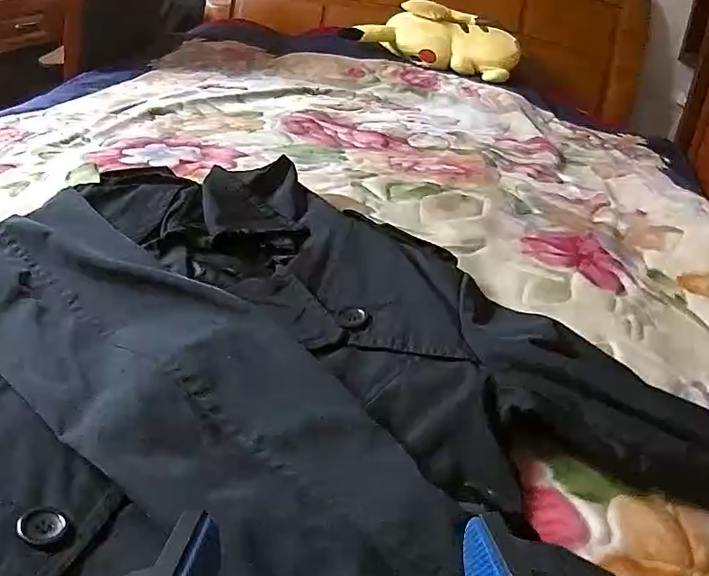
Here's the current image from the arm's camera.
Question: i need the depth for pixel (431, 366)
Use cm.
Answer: About 32.2 cm from the camera.

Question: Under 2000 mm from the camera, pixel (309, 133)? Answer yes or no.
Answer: yes

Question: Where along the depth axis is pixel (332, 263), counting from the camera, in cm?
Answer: It's roughly 43.1 cm from the lens.

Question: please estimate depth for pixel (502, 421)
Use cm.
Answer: About 29.3 cm from the camera.

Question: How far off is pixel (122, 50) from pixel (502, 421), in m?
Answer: It's about 1.408 m.

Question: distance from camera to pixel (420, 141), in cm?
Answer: It's 93.8 cm away.

